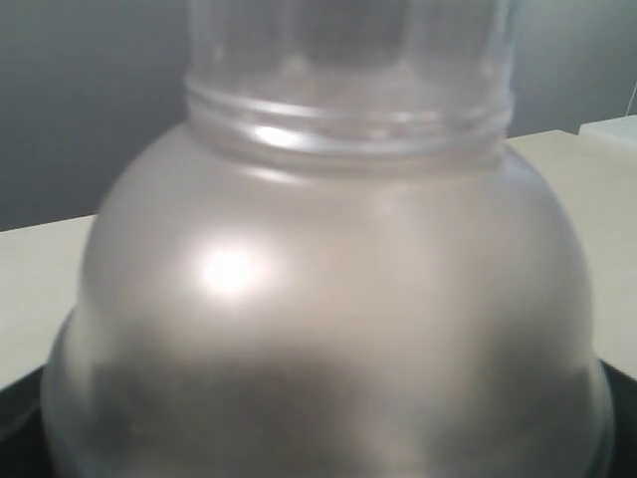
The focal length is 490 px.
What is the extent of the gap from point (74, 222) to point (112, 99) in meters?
0.298

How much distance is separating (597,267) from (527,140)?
14.69 inches

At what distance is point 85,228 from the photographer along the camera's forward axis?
18.56 inches

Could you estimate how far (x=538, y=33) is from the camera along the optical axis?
1.036 meters

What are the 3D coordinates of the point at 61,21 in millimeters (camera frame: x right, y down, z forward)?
(-332, -253, 643)

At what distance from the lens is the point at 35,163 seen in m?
0.704

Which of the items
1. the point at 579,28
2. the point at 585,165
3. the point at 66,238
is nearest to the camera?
the point at 66,238

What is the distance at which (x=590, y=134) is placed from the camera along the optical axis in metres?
0.768

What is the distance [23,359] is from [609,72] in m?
1.396

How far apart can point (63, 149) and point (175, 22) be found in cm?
24.4

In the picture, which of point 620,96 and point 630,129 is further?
point 620,96

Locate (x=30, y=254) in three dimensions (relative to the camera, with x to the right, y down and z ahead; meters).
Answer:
(-0.247, 0.033, 0.427)

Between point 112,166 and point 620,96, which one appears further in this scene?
point 620,96

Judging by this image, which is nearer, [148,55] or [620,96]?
[148,55]

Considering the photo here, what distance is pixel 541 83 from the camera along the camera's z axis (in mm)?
1120

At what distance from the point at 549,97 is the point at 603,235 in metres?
0.797

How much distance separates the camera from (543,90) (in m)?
1.138

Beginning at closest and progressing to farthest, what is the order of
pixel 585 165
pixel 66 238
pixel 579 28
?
pixel 66 238, pixel 585 165, pixel 579 28

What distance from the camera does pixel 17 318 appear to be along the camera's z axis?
0.349 m

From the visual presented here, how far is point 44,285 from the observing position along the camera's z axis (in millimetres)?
385

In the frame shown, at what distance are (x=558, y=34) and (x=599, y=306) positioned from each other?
2.938ft

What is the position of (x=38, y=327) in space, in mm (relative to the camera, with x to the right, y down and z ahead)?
(-192, 76, 341)

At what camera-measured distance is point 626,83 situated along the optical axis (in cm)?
131.8
